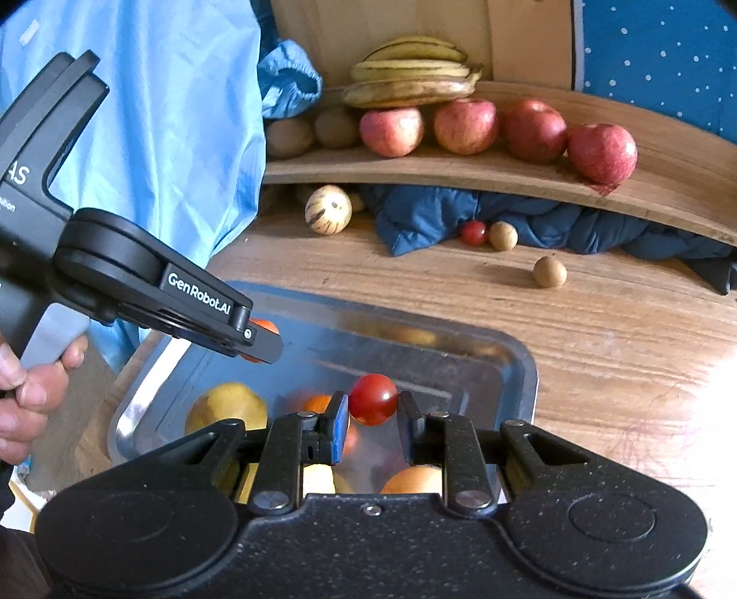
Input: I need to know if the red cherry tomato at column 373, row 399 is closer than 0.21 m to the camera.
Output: Yes
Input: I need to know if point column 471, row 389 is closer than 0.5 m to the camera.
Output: Yes
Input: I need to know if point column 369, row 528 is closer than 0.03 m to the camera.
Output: No
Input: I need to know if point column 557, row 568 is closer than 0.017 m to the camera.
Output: No
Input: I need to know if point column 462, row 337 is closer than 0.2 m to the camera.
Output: No
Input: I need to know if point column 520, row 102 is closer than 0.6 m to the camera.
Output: Yes
